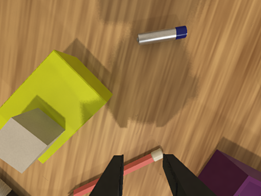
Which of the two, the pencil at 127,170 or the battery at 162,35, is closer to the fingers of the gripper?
the pencil
